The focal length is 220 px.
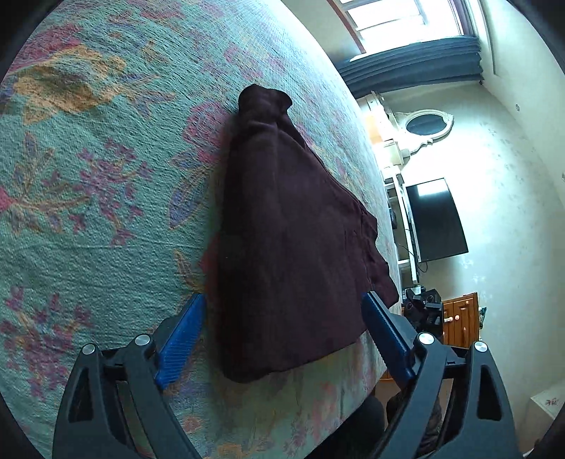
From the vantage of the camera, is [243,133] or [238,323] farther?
[243,133]

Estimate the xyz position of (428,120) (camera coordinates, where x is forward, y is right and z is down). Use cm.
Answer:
(204.1, 187.7, -150.2)

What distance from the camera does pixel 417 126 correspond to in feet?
6.967

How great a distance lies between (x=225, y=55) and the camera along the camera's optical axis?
142 millimetres

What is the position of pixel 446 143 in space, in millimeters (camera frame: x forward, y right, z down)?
(1840, 1906, -1093)

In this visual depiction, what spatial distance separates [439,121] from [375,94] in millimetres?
912

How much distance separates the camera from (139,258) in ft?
0.233

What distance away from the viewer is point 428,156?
1943mm

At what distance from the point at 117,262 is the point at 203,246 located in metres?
0.044

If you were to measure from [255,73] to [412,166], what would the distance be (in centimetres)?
244.2

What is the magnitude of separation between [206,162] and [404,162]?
8.448 ft

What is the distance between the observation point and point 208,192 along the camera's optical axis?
4.27 inches

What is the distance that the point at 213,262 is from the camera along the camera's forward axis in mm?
103

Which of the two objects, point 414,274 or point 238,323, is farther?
point 414,274

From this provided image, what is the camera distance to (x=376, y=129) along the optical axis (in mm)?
2066

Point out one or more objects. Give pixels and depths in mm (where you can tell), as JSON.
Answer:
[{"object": "floral bedspread", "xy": [88, 177]}, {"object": "wooden cabinet", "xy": [459, 318], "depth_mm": 1103}, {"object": "black TV", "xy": [436, 219], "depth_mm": 1584}]

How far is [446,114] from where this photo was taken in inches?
73.74

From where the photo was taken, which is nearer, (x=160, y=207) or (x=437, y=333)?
(x=160, y=207)
